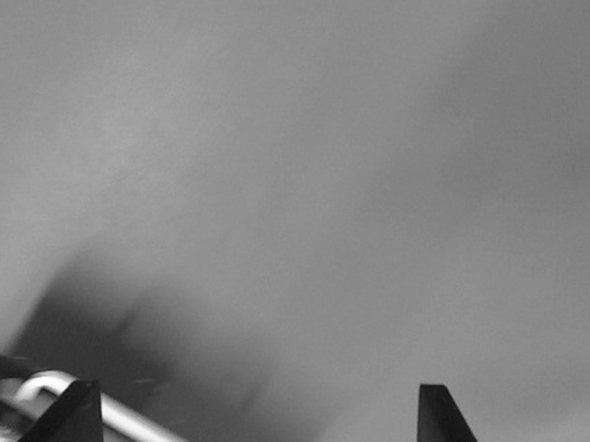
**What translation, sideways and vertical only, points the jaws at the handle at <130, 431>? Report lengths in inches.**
Roughly 5.3 inches to the left and 6.8 inches down.

